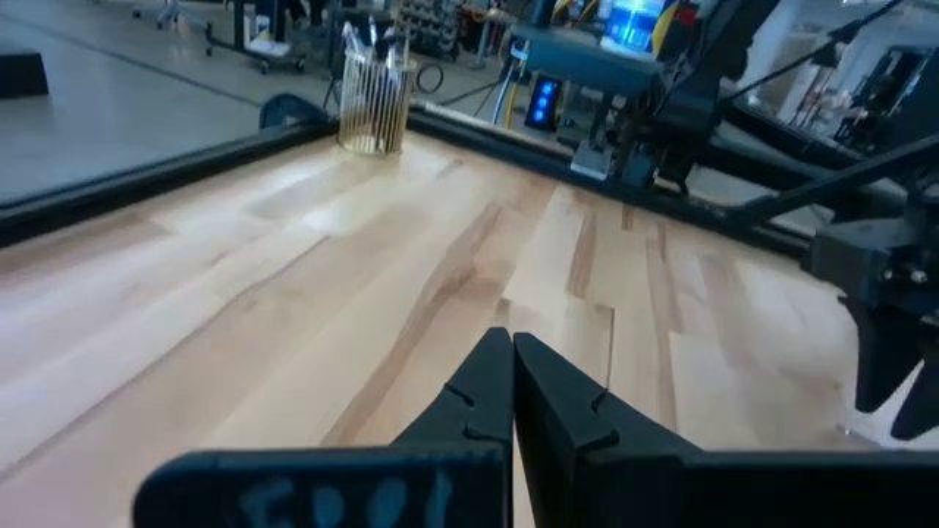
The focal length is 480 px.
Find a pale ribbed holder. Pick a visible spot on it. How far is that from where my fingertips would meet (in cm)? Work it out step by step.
Where the fingertips would meet: at (517, 351), depth ≈ 11.0 cm
Pale ribbed holder: at (376, 81), depth ≈ 51.5 cm
Ahead = object depth - fingertip depth = 51.5 - 11.0 = 40.5 cm
Right of the fingertips ≈ -11.6 cm
Down from the fingertips ≈ -22.3 cm
Total distance = √(ahead² + right² + down²) = √(40.5² + (-11.6)² + (-22.3)²) = 47.7 cm
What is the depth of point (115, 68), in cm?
307.5
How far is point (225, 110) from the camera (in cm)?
288.7
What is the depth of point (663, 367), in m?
0.333
